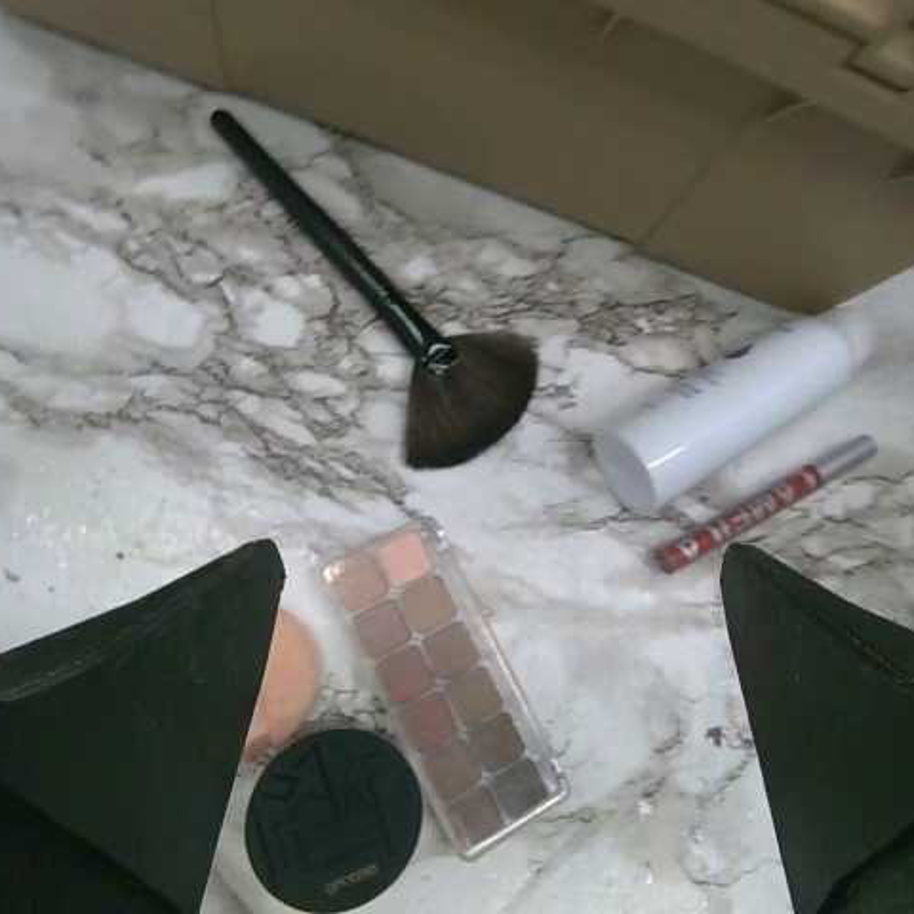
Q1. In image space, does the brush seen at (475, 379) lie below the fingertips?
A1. no

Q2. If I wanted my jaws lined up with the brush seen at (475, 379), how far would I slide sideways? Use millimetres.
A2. left 19

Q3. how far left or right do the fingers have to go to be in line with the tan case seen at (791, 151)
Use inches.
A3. right 4.0

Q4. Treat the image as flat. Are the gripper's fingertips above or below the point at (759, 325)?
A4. below

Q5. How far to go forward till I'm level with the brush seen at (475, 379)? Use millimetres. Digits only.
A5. 159

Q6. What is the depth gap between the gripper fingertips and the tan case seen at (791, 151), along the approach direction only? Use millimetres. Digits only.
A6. 182

